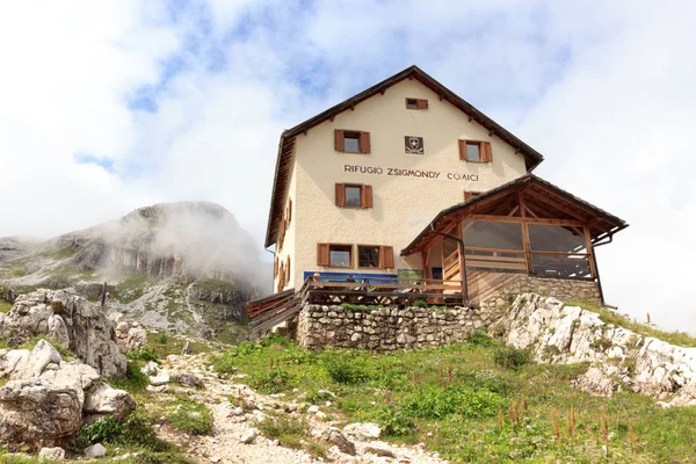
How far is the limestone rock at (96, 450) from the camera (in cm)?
800.0
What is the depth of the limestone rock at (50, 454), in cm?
755.9
